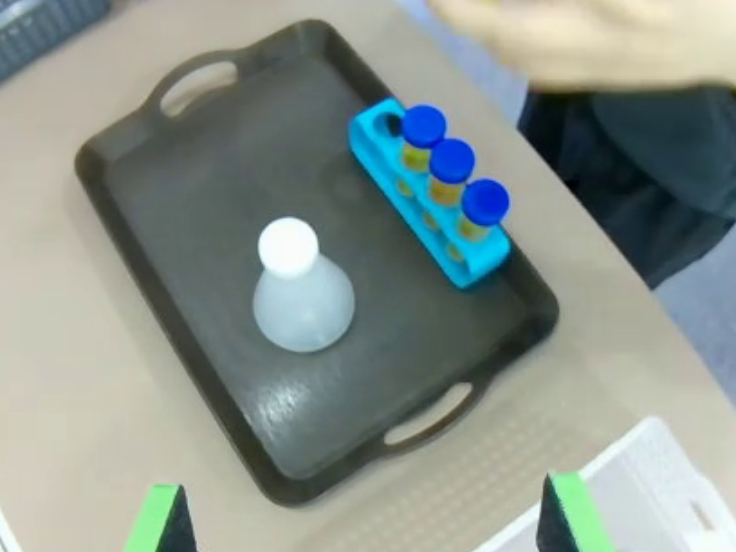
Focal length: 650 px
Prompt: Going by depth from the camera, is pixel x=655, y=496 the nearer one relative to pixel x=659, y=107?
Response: Yes

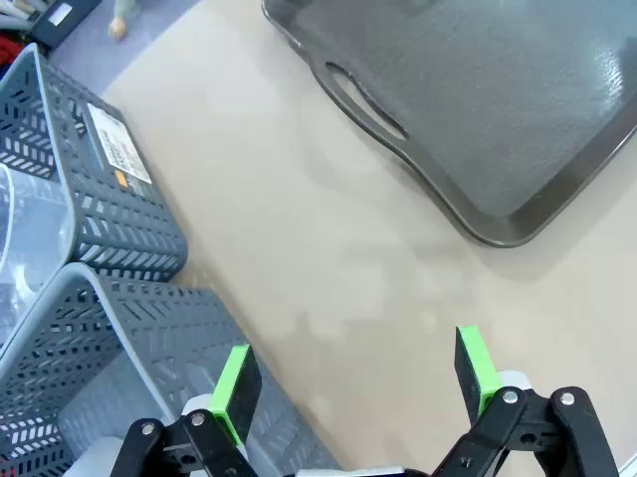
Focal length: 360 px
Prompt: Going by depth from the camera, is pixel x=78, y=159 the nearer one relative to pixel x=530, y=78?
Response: Yes

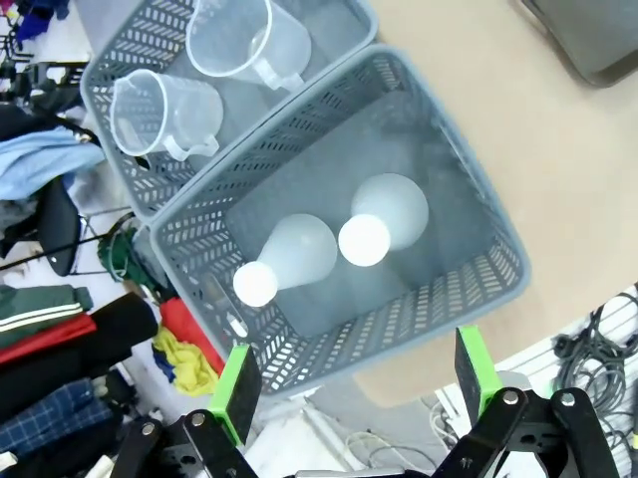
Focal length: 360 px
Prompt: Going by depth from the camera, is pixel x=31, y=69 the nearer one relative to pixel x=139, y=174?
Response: No

